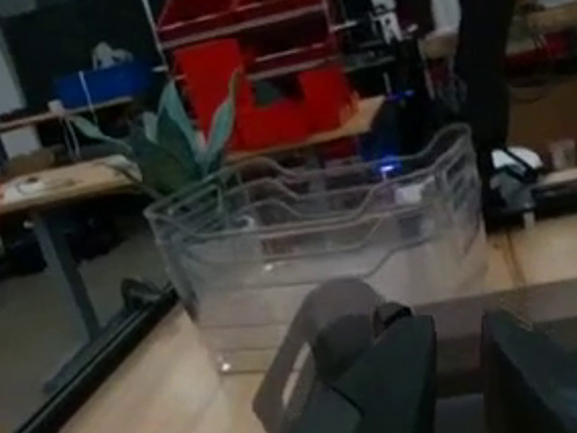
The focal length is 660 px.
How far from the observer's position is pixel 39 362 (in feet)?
10.353

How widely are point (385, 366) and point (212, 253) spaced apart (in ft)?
1.606

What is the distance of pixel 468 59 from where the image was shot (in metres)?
0.662

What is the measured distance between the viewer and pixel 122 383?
25.09 inches

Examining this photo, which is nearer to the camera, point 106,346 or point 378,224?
point 378,224

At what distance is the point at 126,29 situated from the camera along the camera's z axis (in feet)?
16.013

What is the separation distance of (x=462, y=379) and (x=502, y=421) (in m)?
0.281

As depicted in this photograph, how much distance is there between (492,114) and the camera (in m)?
0.692

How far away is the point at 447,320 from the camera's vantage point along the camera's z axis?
35.0 cm

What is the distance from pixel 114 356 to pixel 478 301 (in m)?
0.451

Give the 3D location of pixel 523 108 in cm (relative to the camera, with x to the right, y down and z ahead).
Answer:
(87.0, -40.3, 235.0)

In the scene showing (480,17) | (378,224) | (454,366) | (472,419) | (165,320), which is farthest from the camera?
(165,320)

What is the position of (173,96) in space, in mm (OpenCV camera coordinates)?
(-124, -133, 770)

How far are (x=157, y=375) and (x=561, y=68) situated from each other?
2.202m

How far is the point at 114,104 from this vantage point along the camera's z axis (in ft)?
14.177

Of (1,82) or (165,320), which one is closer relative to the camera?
(165,320)

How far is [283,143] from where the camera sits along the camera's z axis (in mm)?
2493

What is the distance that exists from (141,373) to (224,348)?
0.350 feet

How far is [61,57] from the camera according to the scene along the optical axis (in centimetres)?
499.3

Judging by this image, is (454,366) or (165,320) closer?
(454,366)

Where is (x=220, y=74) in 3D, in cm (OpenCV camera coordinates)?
(-25.2, -55.1, 265.4)

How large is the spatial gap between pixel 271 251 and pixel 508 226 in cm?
33.1

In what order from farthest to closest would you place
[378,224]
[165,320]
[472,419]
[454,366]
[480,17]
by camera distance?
[165,320], [480,17], [378,224], [454,366], [472,419]
